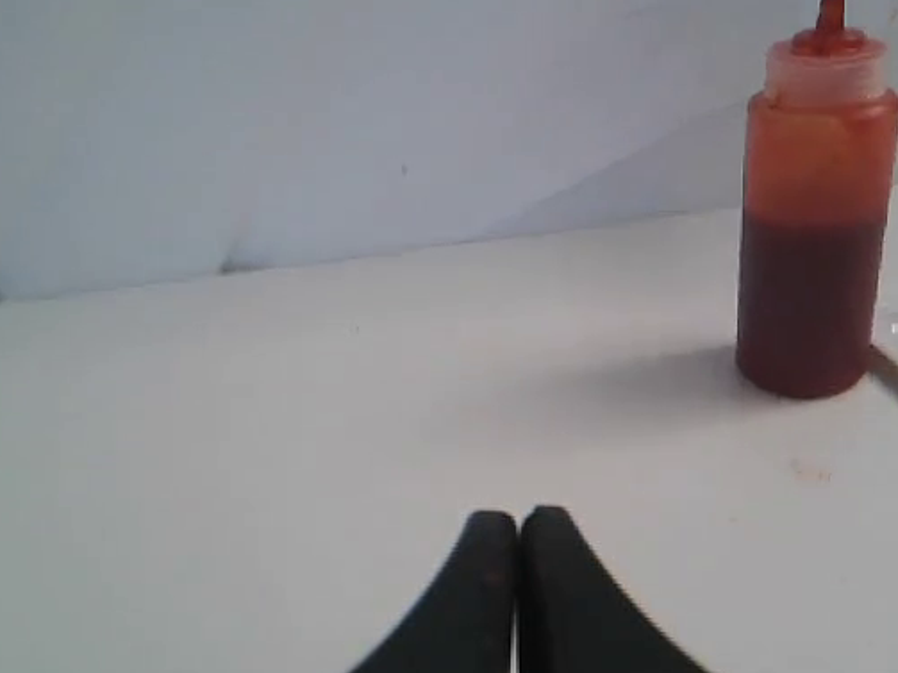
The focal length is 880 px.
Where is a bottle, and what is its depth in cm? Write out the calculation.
Position in the image: (818, 218)
Edge pixels: (743, 185), (890, 197)
Apparent size = √((890 - 743)² + (197 - 185)²) = 147 px
Actual size ≈ 6.6 cm
Depth = focal length × actual size / apparent size = 880 × 6.6 / 147 = 39.5 cm
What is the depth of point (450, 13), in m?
0.587
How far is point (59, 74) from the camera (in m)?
0.576
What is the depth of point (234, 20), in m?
0.569
